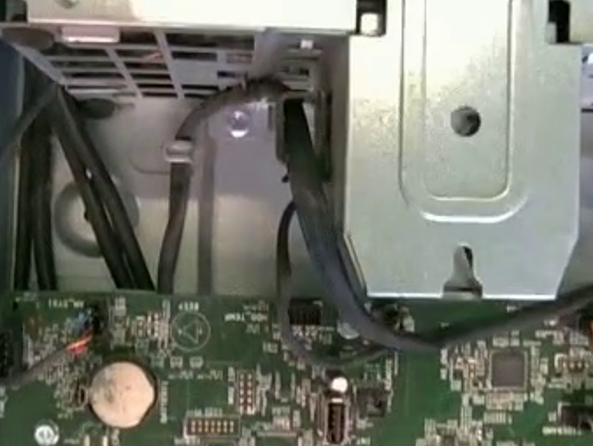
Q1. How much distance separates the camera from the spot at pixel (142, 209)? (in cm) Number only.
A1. 23.4

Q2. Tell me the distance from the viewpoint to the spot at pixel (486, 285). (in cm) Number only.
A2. 14.4

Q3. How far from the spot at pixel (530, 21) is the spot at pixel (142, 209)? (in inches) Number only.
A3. 5.5

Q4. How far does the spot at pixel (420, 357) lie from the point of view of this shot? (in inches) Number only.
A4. 8.9

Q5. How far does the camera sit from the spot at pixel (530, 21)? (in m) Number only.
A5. 0.144

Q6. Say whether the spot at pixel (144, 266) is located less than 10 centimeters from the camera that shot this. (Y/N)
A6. N

